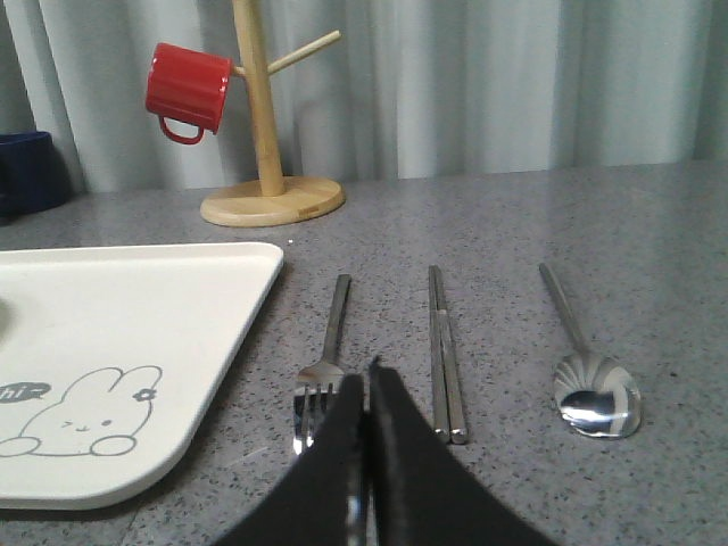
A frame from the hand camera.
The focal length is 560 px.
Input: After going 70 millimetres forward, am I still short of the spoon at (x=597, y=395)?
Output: Yep
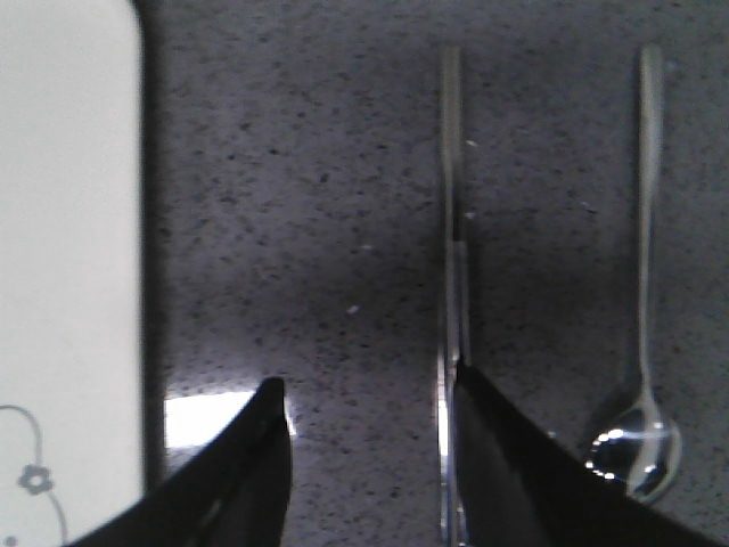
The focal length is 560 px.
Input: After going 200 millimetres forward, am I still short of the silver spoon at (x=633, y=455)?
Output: Nope
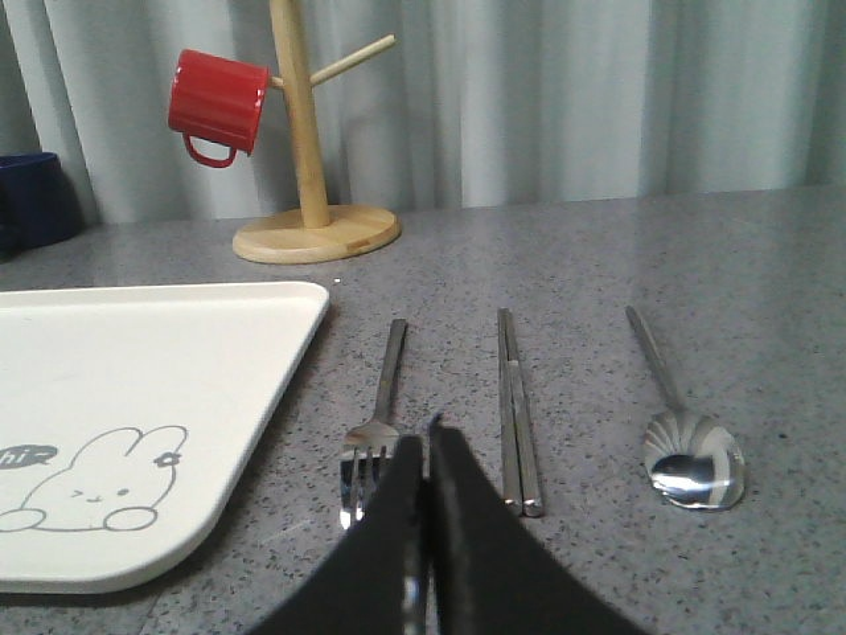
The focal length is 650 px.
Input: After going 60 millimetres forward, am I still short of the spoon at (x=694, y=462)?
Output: Yep
